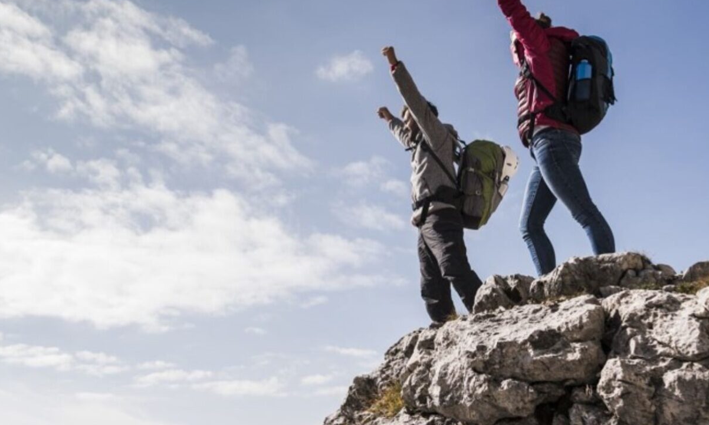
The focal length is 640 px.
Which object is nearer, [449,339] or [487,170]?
[449,339]

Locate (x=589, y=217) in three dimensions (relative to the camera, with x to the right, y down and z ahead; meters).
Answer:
(2.98, 0.04, 8.48)

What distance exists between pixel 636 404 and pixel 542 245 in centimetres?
303

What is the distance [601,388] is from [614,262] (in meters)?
1.94

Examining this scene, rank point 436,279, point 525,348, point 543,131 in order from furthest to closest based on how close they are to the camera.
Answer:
point 436,279 > point 543,131 > point 525,348

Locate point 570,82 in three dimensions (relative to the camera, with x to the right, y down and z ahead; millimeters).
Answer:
(2871, -1750, 8687)

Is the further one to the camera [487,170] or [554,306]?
[487,170]

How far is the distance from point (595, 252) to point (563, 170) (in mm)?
1132

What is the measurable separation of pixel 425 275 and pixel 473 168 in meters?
1.83

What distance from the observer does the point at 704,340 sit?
6616 millimetres

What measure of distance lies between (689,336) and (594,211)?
2.19 m

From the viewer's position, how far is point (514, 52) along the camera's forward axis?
939 centimetres

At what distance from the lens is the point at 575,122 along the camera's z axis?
28.3 feet

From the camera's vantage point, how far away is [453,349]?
8.07 meters

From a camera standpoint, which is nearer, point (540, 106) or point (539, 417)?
point (539, 417)

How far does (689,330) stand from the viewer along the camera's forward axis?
264 inches

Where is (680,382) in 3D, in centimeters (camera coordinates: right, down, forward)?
(307, 158, 651)

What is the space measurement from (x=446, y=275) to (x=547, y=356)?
254cm

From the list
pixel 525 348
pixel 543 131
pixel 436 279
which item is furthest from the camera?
pixel 436 279

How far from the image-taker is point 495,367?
294 inches

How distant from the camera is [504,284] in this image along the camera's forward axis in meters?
8.82

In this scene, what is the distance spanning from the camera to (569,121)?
867 cm

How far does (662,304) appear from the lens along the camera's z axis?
713 cm
